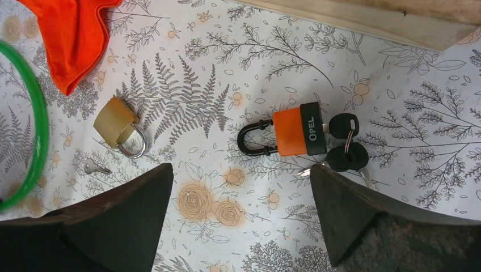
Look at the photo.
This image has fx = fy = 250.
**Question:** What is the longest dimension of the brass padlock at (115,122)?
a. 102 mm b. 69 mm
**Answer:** b.

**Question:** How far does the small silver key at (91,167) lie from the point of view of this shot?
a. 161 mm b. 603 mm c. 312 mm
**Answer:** c.

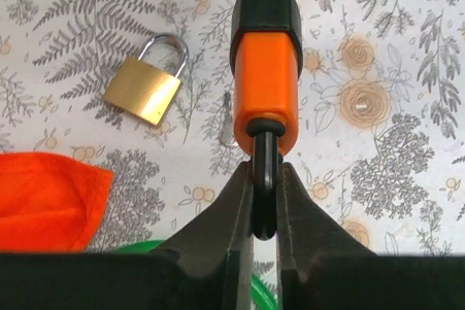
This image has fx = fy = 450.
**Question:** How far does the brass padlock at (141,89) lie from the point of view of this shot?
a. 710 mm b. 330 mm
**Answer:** b.

